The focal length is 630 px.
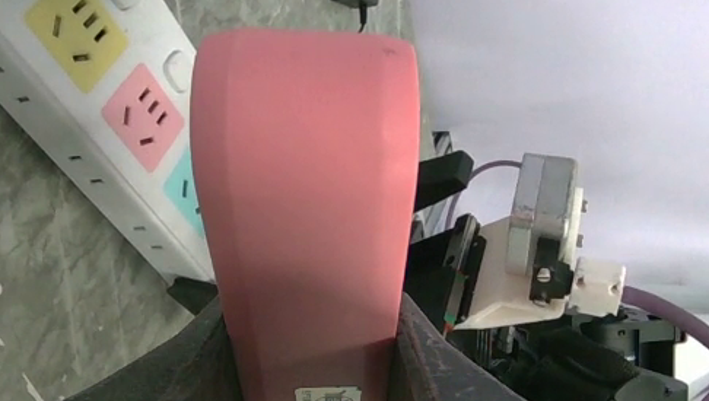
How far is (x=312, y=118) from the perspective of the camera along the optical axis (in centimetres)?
8.2

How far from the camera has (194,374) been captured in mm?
91

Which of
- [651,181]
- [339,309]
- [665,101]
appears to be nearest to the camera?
[339,309]

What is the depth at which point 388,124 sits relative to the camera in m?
0.084

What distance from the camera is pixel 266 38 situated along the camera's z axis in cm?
8.7

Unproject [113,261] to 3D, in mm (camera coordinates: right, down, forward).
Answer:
(-119, 30, 308)

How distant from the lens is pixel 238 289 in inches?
3.89

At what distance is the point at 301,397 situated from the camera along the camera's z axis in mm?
122

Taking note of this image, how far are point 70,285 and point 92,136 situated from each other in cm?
8.2

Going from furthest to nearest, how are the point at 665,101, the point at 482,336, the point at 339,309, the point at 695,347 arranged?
the point at 665,101 > the point at 695,347 > the point at 482,336 > the point at 339,309

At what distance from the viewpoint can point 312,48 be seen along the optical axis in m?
0.087

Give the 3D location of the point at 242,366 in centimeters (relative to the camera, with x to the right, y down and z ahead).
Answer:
(-2.1, 3.1, 11.7)

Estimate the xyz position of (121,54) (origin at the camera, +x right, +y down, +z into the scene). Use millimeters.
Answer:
(-92, -58, 251)

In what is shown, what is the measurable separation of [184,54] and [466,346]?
0.616ft

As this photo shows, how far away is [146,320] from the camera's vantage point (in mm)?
328

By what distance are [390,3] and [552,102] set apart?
0.260 meters

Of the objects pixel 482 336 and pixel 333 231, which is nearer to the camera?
pixel 333 231

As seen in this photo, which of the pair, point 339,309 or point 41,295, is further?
point 41,295

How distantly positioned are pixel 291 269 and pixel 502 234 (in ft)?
0.716

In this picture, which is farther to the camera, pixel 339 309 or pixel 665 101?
pixel 665 101

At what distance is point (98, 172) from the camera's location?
0.252 m

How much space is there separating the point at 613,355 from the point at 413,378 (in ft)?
0.770
